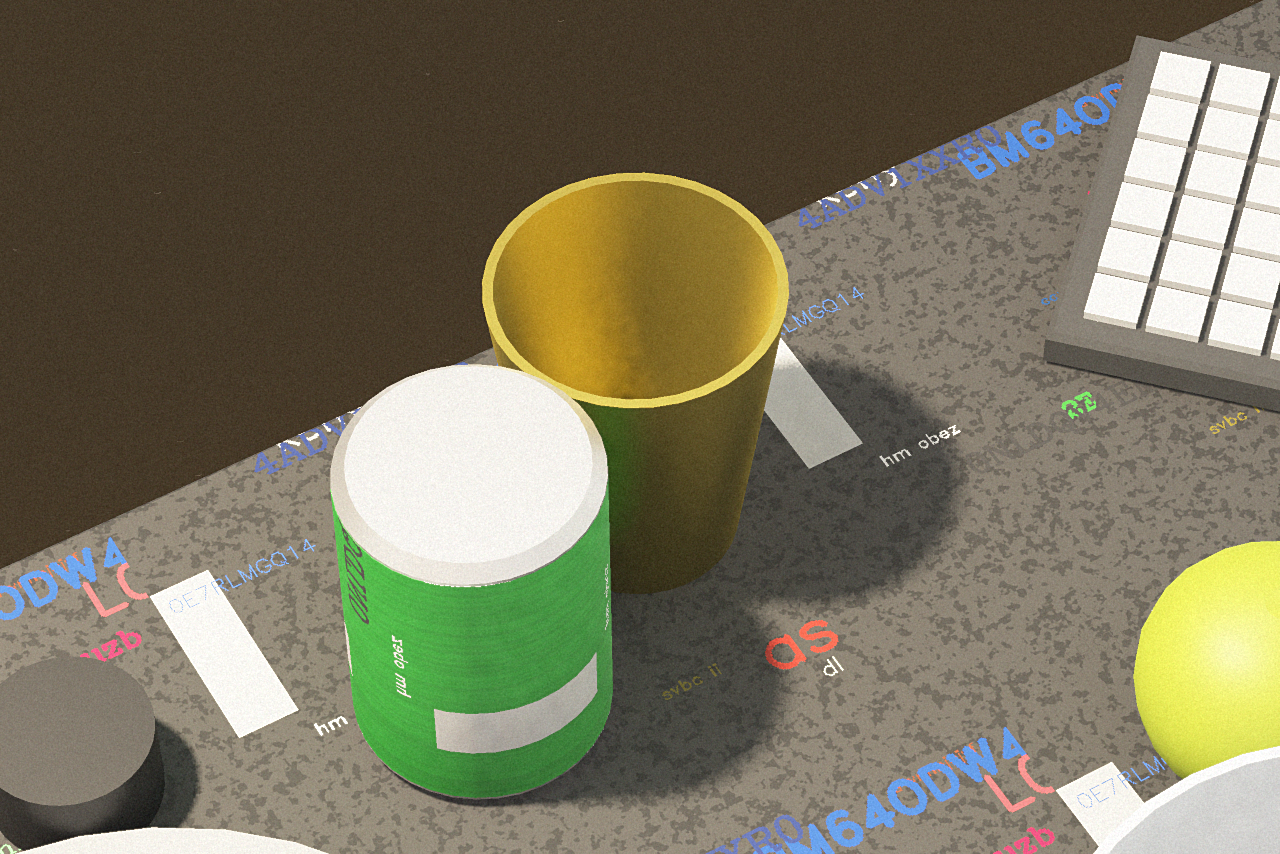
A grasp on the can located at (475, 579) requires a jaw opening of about 72 mm.
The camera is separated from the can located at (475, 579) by 1127 mm.
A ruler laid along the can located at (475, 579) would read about 126 mm.
